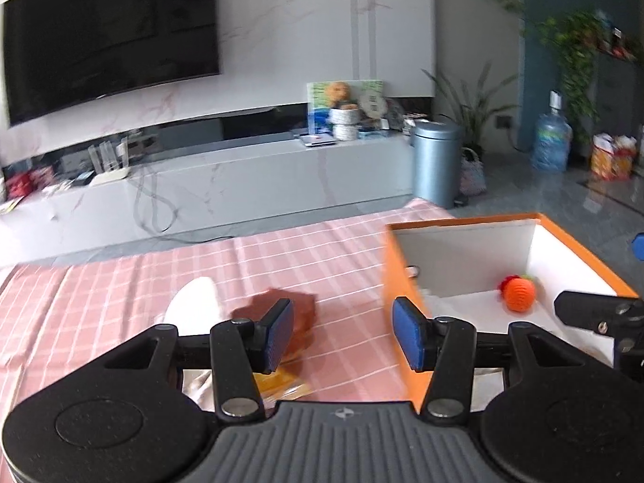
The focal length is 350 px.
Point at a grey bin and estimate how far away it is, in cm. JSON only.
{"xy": [436, 163], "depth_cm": 157.6}
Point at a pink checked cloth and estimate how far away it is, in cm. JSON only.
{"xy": [108, 285], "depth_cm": 47.5}
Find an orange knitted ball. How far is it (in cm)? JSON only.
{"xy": [518, 293], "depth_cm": 38.7}
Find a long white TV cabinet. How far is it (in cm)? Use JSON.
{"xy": [230, 186], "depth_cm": 151.9}
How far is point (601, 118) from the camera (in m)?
2.065
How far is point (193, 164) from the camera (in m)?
1.470
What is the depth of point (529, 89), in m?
2.115
